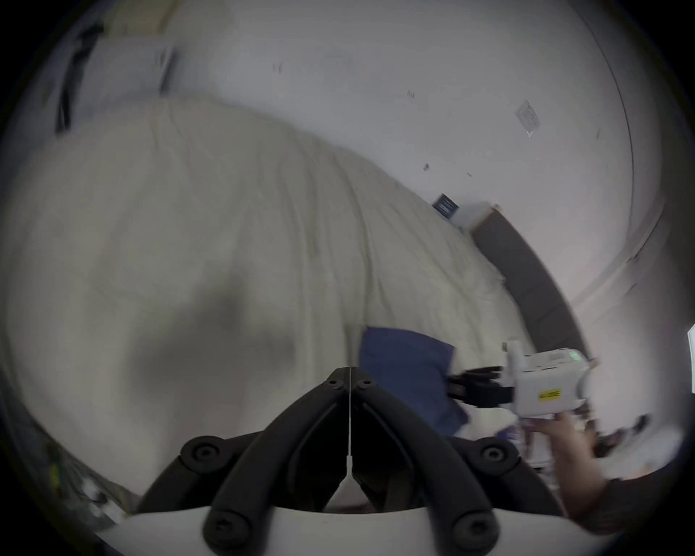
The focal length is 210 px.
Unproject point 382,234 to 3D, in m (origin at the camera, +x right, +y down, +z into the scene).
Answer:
(0.081, -0.105, 0.468)

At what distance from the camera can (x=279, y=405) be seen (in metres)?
0.157

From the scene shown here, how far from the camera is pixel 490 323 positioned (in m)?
0.588

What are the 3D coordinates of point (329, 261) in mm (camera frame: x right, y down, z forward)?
(-28, -25, 303)

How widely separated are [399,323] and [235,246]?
0.857ft

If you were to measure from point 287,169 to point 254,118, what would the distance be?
0.458m

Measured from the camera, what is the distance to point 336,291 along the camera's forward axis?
27.6 cm

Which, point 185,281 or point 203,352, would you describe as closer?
point 203,352

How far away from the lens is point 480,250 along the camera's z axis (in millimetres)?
1170

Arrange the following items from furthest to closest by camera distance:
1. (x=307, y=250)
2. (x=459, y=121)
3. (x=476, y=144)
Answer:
(x=476, y=144)
(x=459, y=121)
(x=307, y=250)

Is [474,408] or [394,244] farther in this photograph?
[394,244]

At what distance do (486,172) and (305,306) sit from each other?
4.746 ft

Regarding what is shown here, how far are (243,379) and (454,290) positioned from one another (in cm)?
54.4

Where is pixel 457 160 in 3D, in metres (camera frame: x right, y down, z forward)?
(0.663, -0.716, 1.001)

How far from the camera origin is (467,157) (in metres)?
0.979

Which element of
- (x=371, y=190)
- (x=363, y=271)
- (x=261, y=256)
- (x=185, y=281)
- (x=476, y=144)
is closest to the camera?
(x=185, y=281)

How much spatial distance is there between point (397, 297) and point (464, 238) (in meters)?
1.031

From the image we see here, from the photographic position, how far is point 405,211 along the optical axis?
0.705 m

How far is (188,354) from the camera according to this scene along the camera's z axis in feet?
0.442

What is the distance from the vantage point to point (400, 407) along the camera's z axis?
0.068 metres

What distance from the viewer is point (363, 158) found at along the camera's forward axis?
0.982 meters

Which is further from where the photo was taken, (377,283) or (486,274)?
(486,274)

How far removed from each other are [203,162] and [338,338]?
382mm
